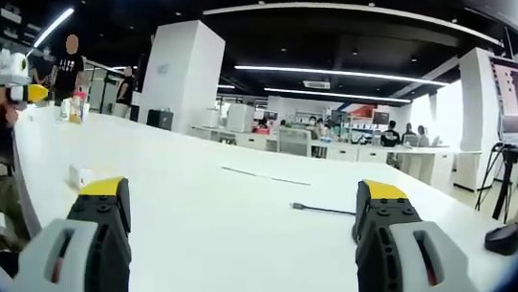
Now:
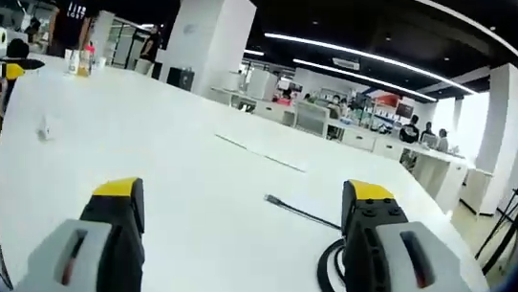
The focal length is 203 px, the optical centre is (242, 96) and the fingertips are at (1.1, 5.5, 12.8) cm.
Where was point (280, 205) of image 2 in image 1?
[304, 209]
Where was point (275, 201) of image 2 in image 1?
[300, 207]
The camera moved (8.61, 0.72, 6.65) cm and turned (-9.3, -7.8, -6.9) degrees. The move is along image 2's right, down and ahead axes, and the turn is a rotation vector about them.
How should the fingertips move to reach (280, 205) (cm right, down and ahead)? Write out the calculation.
Match in image 1: (304, 209)
Lens distortion: too large to triangulate
Depth: about 29.8 cm
Right of the camera: about 6.3 cm
Down from the camera: about 18.1 cm
From the fingertips = (right, down, depth) - fingertips = (6.3, 18.1, 29.8) - (1.1, 5.5, 12.8) = (5.2, 12.6, 17.0) cm
Between the fingers? no
